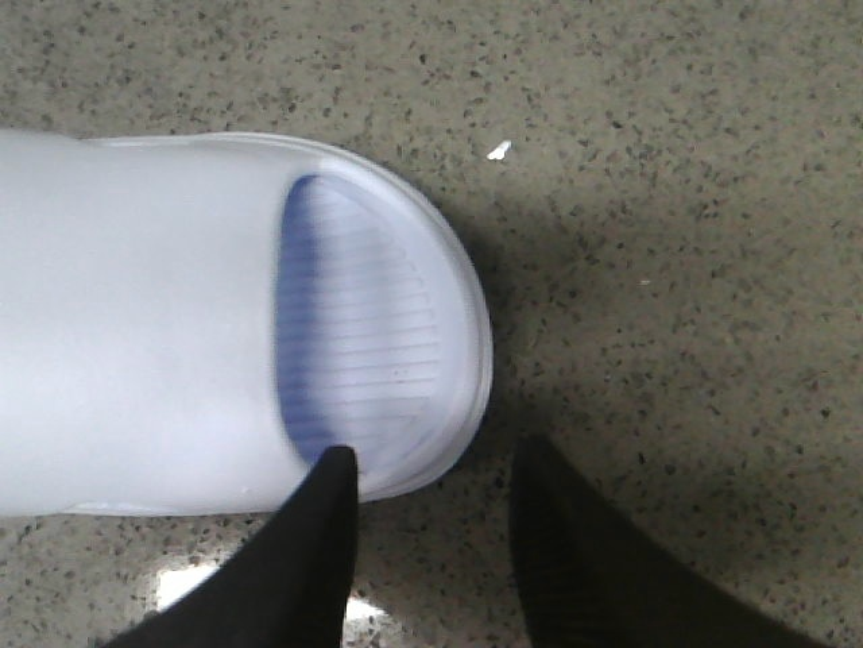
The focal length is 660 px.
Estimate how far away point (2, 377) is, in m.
0.130
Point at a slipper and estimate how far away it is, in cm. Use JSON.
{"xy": [229, 304], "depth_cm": 14.3}
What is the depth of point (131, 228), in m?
0.143
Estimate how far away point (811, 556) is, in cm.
17.2
